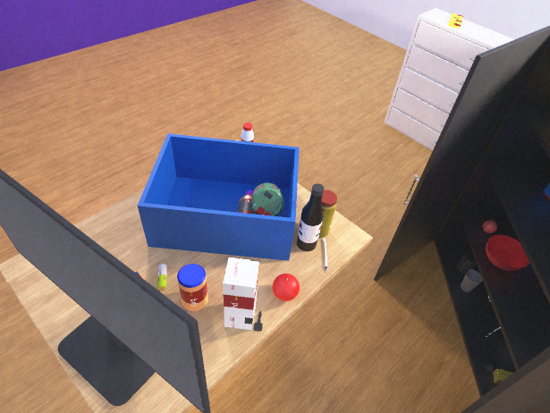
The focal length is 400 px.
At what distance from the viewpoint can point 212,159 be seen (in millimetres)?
1272

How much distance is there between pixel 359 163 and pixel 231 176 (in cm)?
135.4

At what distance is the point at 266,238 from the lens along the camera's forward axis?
107.9 cm

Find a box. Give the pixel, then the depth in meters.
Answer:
[240,292], 0.874 meters

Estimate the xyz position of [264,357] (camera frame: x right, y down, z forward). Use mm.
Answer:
(-43, 605, 1629)

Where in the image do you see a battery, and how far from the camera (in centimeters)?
(162, 277), 105.7 centimeters

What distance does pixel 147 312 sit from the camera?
563 millimetres

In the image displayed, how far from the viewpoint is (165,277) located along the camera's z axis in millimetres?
1065

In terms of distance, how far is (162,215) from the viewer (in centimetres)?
104.3

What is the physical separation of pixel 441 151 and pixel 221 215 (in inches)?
31.29

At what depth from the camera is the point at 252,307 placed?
2.997ft

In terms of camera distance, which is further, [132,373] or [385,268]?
[385,268]

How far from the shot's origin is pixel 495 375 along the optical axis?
5.264 ft

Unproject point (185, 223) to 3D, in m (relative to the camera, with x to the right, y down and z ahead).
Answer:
(-0.233, 0.045, 1.060)

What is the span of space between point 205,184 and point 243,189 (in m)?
0.127

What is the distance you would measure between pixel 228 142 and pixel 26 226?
62.4 cm

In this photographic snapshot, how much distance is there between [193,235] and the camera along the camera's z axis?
3.587 feet

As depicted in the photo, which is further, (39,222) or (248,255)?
(248,255)

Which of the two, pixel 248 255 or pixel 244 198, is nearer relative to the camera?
pixel 248 255

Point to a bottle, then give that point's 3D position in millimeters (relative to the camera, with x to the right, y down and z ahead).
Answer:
(311, 220), at (97, 37, 1072)

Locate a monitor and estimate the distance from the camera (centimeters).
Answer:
[105, 301], 68.5 centimeters
